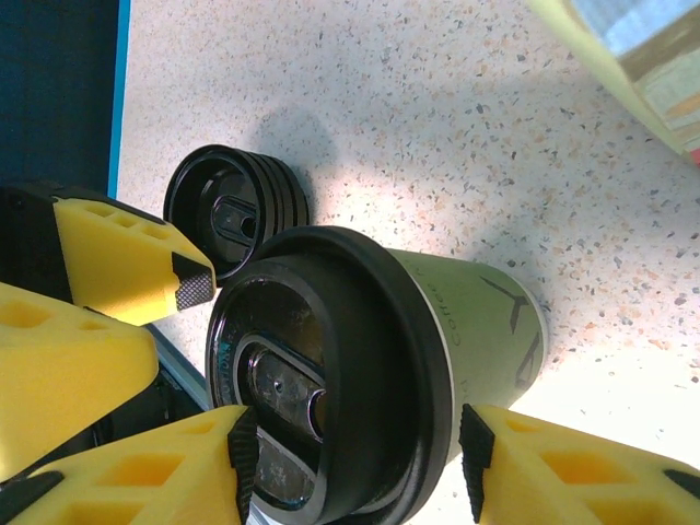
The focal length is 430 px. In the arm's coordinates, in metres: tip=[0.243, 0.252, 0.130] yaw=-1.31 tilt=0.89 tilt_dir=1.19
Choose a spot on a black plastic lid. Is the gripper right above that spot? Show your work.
Black plastic lid: at (232, 197)
Where the gripper would land: (357, 425)
Gap right in the picture ≈ -0.189 m
Gap up in the picture ≈ 0.086 m
Picture right, in the arm's axes = (cos(yaw), sin(yaw)) = (cos(-1.31), sin(-1.31)) = (0.258, -0.966)
Picture up, in the arm's axes = (-sin(yaw), cos(yaw)) = (0.966, 0.258)
Move = gap right × picture right + gap up × picture up = -0.189 × (0.258, -0.966) + 0.086 × (0.966, 0.258) = (0.034, 0.205) m
Target = tip + move = (0.243, 0.252) + (0.034, 0.205) = (0.277, 0.457) m
Distance to move = √(0.034² + 0.205²) = 0.208 m
Lined up (within 0.02 m)? 0.208 ≥ 0.02, so no
